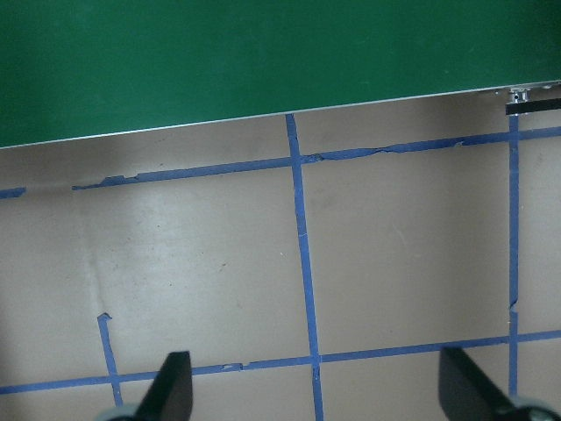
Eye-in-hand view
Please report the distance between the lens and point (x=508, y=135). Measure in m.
About 0.439m.
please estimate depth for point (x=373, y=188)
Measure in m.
About 0.449m.
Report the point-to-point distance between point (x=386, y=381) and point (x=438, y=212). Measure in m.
About 0.216m.
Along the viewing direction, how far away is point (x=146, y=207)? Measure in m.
About 0.453m.
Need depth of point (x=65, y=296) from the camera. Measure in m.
About 0.474m.
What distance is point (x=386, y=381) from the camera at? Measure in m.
About 0.496m.
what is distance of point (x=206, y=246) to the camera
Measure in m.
About 0.462m.
